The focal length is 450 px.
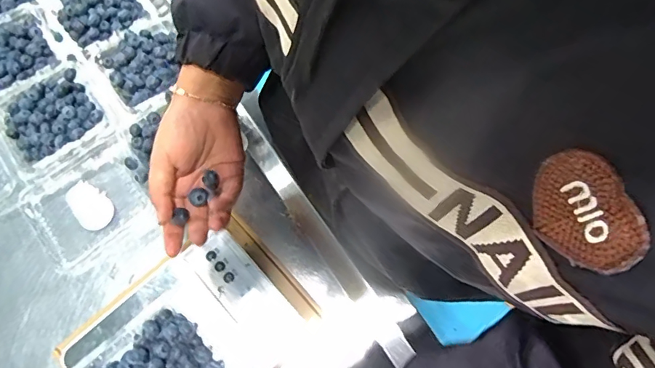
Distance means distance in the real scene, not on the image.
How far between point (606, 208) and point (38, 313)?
21.26 inches

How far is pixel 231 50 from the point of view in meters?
0.362

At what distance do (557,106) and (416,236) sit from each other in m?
0.109

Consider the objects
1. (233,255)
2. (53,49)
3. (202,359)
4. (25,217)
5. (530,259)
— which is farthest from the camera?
(53,49)

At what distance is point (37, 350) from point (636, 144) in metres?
0.556

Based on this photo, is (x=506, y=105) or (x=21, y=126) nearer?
(x=506, y=105)

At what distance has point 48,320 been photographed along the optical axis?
485 millimetres

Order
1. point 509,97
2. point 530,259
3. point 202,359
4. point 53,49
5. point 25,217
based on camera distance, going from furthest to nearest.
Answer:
point 53,49 → point 25,217 → point 202,359 → point 530,259 → point 509,97

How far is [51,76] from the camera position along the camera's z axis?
0.537m

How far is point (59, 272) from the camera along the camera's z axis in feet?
1.622

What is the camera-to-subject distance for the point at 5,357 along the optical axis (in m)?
0.471

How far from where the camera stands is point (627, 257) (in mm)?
151

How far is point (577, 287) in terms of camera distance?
0.170m

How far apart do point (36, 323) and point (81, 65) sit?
1.042 feet

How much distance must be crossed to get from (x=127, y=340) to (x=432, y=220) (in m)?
0.310

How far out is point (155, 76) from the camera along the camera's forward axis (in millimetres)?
546

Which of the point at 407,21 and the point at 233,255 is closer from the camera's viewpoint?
the point at 407,21

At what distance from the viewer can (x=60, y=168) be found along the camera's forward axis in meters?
0.523

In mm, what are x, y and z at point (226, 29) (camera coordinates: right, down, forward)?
(-83, -127, 356)

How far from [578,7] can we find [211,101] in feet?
0.985

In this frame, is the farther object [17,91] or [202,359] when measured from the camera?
[17,91]

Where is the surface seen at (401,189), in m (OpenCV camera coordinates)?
(0.034, 0.002, 0.212)

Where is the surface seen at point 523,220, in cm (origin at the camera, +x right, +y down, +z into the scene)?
(7.7, 1.4, 18.2)
